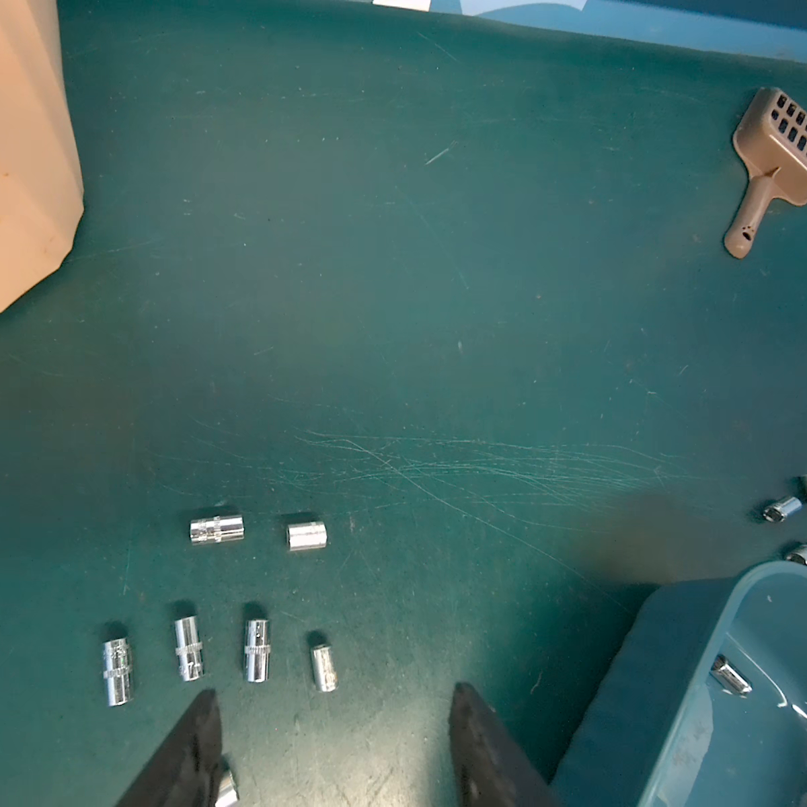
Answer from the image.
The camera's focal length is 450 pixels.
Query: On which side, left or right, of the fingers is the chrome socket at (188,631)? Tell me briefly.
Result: Left, I think.
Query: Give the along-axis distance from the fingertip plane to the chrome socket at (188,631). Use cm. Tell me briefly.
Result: 8cm or so.
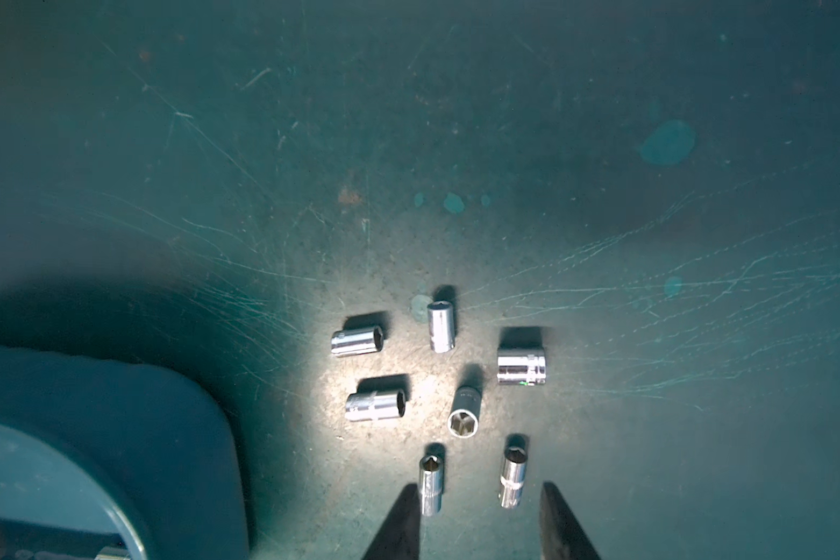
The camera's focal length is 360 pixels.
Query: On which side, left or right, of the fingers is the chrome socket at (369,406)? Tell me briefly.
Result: Left, I think.
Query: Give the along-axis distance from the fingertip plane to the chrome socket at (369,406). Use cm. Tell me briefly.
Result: 7cm or so.
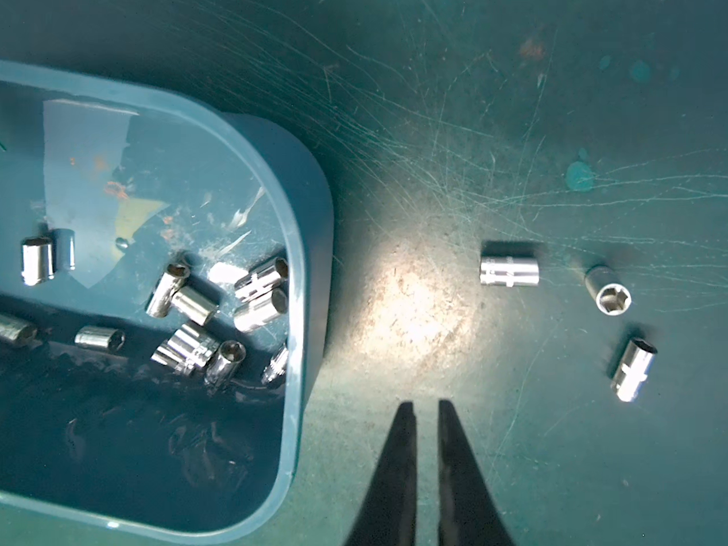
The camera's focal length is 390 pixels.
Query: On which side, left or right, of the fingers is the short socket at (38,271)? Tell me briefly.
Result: Left, I think.
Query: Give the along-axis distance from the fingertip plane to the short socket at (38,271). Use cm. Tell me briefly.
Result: 10cm or so.
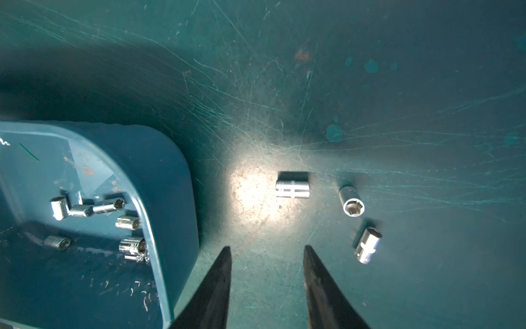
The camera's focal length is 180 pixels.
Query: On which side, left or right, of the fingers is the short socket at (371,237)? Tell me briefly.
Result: Right, I think.
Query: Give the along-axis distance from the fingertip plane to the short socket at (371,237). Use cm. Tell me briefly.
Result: 4cm or so.
